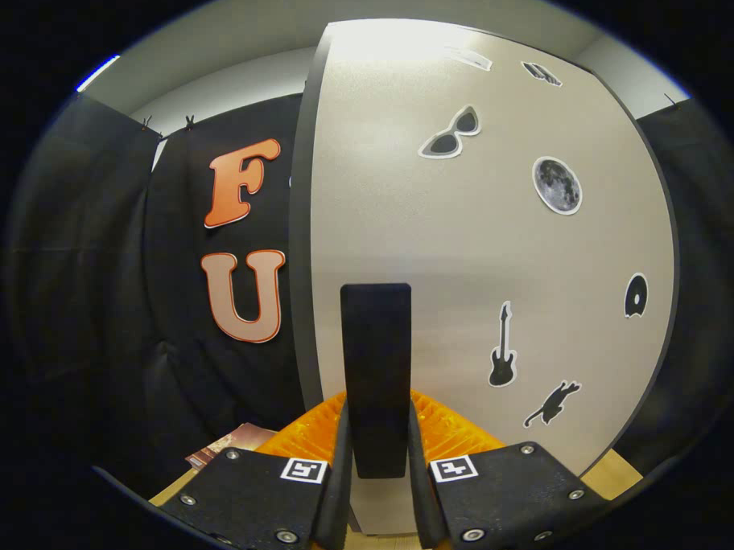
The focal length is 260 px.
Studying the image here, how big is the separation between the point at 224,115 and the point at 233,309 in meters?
0.830

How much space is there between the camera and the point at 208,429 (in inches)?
25.35

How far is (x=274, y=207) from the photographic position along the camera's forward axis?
0.665 metres

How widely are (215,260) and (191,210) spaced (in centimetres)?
23.5

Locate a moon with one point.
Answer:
(557, 185)

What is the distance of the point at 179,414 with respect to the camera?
60.6cm

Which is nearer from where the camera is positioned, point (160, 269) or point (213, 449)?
point (213, 449)

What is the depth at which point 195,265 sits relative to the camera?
0.697 meters

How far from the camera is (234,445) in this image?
427 millimetres

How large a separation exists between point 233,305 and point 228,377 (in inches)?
11.05

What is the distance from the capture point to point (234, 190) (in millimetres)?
683

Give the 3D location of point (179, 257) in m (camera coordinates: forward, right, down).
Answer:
(0.697, -0.610, -0.070)

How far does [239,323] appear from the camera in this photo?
0.682 metres

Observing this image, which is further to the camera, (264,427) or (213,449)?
(264,427)

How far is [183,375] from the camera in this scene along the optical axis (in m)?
0.662

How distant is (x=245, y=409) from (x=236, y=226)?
0.664 meters

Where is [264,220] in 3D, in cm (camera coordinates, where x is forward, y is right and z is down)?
(66.8, -28.0, -17.0)

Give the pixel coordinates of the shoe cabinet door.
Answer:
(485, 256)

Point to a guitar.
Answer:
(501, 349)
